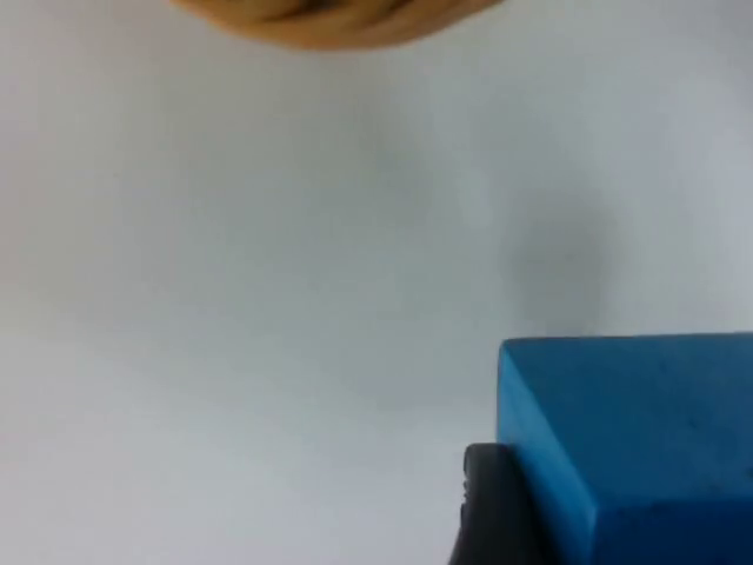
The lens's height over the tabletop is 15.3 cm.
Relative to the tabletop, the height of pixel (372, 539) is 0.0 cm.
